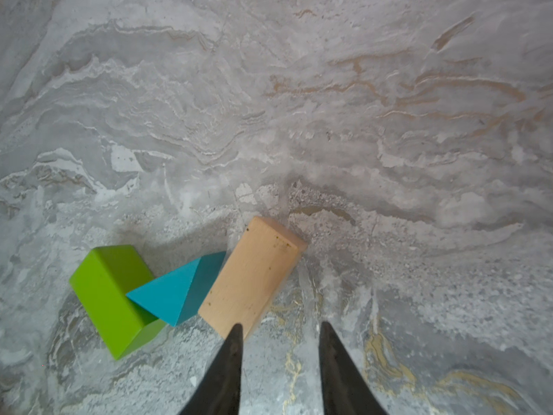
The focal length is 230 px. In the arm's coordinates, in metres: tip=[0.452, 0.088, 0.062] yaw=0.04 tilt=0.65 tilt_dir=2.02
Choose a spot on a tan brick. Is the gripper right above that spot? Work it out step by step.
Tan brick: pixel (255, 277)
Going straight down, the gripper lands at: (306, 305)
Error right in the picture ≈ -0.020 m
Error up in the picture ≈ 0.019 m
Picture right, in the arm's axes = (cos(yaw), sin(yaw)) = (cos(0.04), sin(0.04)) = (0.999, 0.040)
Picture up, in the arm's axes = (-sin(yaw), cos(yaw)) = (-0.040, 0.999)
Move = error right × picture right + error up × picture up = -0.020 × (0.999, 0.040) + 0.019 × (-0.040, 0.999) = (-0.021, 0.018) m
Goal = tip + move = (0.452, 0.088) + (-0.021, 0.018) = (0.431, 0.106) m
Length of the move = √((-0.021)² + 0.018²) = 0.028 m
Lined up (within 0.02 m)? 0.028 ≥ 0.02, so no
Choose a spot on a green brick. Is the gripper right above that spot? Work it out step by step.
Green brick: pixel (115, 294)
Going straight down, the gripper lands at: (306, 305)
Error right in the picture ≈ -0.109 m
Error up in the picture ≈ 0.004 m
Picture right, in the arm's axes = (cos(yaw), sin(yaw)) = (cos(0.04), sin(0.04)) = (0.999, 0.040)
Picture up, in the arm's axes = (-sin(yaw), cos(yaw)) = (-0.040, 0.999)
Move = error right × picture right + error up × picture up = -0.109 × (0.999, 0.040) + 0.004 × (-0.040, 0.999) = (-0.109, 0.000) m
Goal = tip + move = (0.452, 0.088) + (-0.109, 0.000) = (0.343, 0.088) m
Length of the move = √((-0.109)² + 0.000²) = 0.109 m
Lined up (within 0.02 m)? 0.109 ≥ 0.02, so no
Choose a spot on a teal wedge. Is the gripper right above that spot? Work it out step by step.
Teal wedge: pixel (177, 290)
Going straight down, the gripper lands at: (306, 305)
Error right in the picture ≈ -0.070 m
Error up in the picture ≈ 0.008 m
Picture right, in the arm's axes = (cos(yaw), sin(yaw)) = (cos(0.04), sin(0.04)) = (0.999, 0.040)
Picture up, in the arm's axes = (-sin(yaw), cos(yaw)) = (-0.040, 0.999)
Move = error right × picture right + error up × picture up = -0.070 × (0.999, 0.040) + 0.008 × (-0.040, 0.999) = (-0.070, 0.005) m
Goal = tip + move = (0.452, 0.088) + (-0.070, 0.005) = (0.382, 0.093) m
Length of the move = √((-0.070)² + 0.005²) = 0.070 m
Lined up (within 0.02 m)? 0.070 ≥ 0.02, so no
